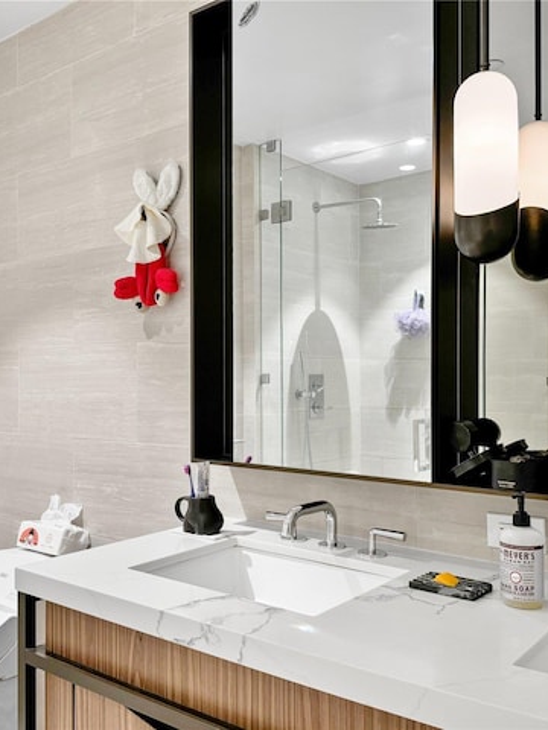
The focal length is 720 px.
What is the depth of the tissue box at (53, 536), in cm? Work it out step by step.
Edges: (17, 537), (90, 541)
Physical size ≈ 21.2 cm
Apparent size = √((90 - 17)² + (541 - 537)²) = 73 px
Depth = focal length · physical size / apparent size = 720 · 21.2 / 73 = 209.1 cm
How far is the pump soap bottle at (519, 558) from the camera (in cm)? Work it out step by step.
Edges: (522, 493), (521, 608)
Physical size ≈ 17.9 cm
Apparent size = √((522 - 521)² + (608 - 493)²) = 115 px
Depth = focal length · physical size / apparent size = 720 · 17.9 / 115 = 112.1 cm
